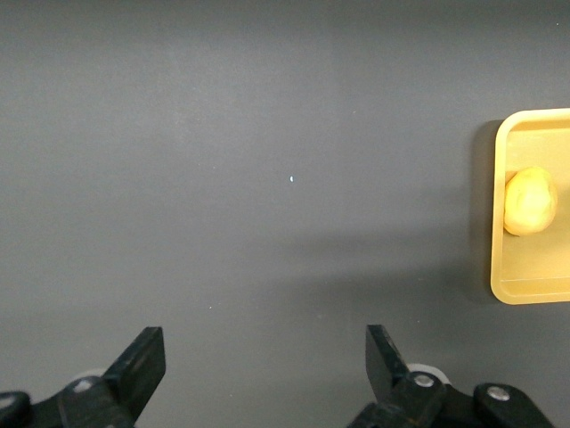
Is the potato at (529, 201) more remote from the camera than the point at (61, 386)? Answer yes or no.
no
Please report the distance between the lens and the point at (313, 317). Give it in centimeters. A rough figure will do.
51 cm
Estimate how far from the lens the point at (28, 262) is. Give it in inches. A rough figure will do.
19 in
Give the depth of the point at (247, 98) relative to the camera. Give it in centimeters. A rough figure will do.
46 cm
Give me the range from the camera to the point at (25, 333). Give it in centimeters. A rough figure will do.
51 cm
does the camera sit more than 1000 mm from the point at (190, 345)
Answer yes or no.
no
